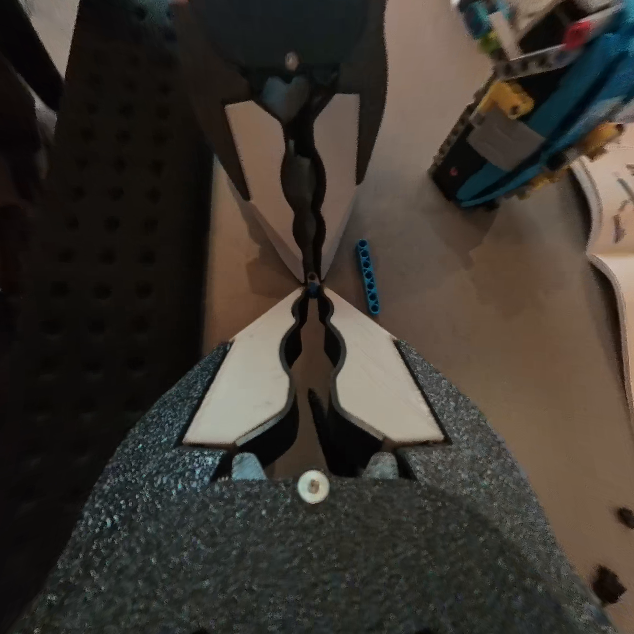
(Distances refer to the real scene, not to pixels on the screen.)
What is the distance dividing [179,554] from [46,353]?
0.168 metres

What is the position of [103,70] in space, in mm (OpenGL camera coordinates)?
(-148, 172, -185)

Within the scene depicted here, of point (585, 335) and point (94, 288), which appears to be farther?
point (585, 335)

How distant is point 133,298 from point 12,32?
1.302 feet

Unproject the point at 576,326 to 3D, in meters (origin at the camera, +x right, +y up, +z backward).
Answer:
(0.195, -0.007, -0.200)

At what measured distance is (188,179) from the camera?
17.9 cm

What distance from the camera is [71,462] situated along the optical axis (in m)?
0.140

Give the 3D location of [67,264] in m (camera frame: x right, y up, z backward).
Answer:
(-0.149, 0.032, -0.159)

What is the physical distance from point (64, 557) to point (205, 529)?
0.083ft

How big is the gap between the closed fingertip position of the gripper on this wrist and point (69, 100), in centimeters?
21.2

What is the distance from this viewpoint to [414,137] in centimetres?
22.1

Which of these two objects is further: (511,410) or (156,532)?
(511,410)

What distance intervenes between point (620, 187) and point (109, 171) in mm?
370

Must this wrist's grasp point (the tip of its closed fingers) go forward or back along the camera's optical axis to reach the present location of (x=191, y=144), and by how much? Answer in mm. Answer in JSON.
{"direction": "forward", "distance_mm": 31}

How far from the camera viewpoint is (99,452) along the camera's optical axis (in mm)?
142

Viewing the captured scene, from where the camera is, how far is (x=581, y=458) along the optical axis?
0.182 meters

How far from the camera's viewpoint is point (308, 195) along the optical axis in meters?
0.205

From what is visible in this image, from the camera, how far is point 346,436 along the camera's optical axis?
72 mm

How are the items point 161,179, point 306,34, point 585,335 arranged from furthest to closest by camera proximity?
point 585,335 > point 161,179 > point 306,34

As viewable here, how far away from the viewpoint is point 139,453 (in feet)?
0.200

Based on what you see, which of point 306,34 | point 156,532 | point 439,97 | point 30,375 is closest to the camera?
point 156,532

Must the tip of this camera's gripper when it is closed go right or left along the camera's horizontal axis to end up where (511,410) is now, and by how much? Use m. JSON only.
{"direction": "right", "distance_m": 0.136}

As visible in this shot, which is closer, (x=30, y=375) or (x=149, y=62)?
(x=30, y=375)

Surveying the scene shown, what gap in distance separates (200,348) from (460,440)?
0.158 m

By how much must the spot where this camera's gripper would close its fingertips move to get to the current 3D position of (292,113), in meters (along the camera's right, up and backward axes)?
(-0.013, 0.100, 0.002)

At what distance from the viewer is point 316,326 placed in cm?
18.5

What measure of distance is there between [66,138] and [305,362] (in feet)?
0.703
